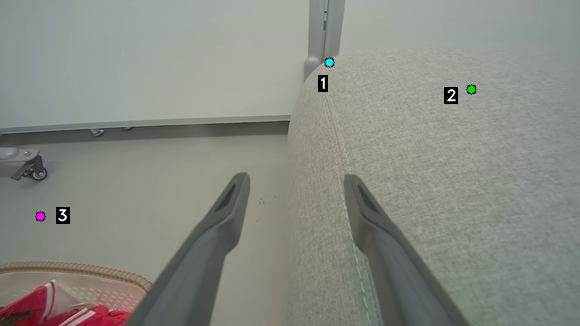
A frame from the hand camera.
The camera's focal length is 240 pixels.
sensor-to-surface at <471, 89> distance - 180 mm
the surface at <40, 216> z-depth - 519 mm
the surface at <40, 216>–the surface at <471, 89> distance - 813 mm
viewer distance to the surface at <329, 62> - 295 mm
